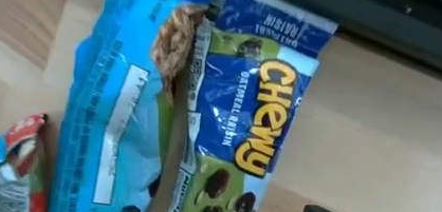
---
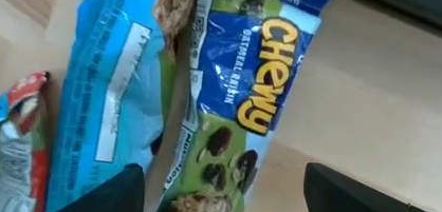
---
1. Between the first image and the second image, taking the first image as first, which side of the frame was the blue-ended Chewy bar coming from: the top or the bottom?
the bottom
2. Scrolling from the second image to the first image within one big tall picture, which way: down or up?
up
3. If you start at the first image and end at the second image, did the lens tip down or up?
down
